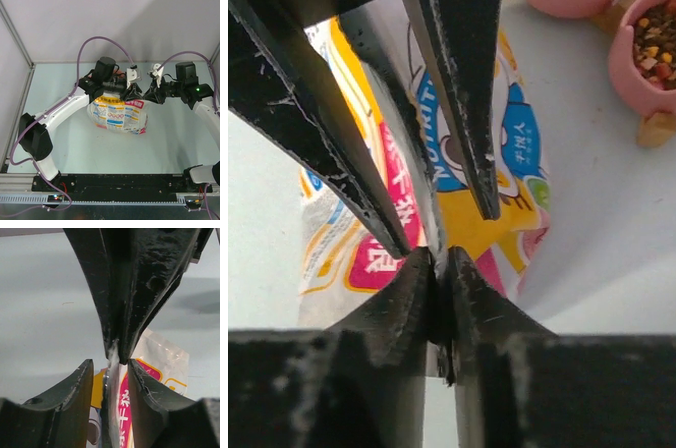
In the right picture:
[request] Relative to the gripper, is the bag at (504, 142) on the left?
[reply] No
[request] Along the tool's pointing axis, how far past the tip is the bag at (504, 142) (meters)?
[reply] 0.120 meters
